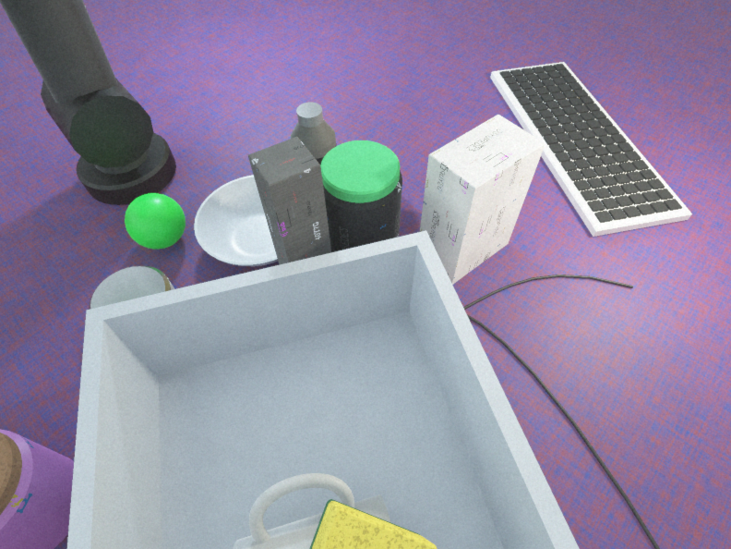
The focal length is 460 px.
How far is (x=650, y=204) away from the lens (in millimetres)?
581

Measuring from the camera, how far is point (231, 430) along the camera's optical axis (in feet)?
1.435

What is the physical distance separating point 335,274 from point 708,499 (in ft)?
1.249

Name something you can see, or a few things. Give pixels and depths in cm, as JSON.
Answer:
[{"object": "keyboard", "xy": [588, 152], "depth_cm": 63.7}, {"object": "box", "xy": [292, 200], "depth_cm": 38.6}, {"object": "ball", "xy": [155, 221], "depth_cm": 52.3}, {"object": "jar", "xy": [361, 194], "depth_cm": 43.7}]

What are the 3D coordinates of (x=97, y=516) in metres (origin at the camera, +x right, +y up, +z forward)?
(-0.174, -0.156, 0.297)

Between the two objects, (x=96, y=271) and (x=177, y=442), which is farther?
(x=96, y=271)

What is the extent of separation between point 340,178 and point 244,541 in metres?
0.315

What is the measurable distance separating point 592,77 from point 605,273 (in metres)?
0.417

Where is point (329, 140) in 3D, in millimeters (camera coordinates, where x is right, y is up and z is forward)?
(-43, 161, 551)

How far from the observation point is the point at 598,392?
456mm

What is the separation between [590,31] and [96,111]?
0.847 m

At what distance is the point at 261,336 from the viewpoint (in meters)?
0.465

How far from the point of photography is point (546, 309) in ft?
1.680

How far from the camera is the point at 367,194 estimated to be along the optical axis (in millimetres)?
438

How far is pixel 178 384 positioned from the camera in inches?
18.32

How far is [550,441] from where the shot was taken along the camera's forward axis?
42.9cm

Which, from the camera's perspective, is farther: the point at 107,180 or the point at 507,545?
the point at 107,180

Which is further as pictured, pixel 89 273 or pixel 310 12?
pixel 310 12
